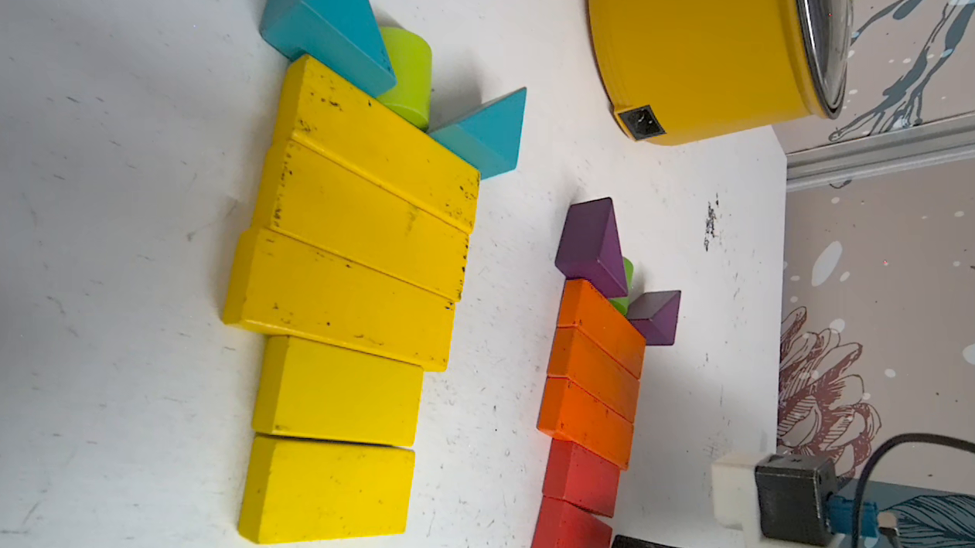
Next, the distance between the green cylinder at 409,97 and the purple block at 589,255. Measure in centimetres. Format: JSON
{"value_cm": 13.6}

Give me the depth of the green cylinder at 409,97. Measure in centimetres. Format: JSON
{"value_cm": 20.8}

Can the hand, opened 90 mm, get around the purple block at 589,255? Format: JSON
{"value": true}

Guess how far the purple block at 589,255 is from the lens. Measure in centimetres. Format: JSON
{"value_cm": 29.7}

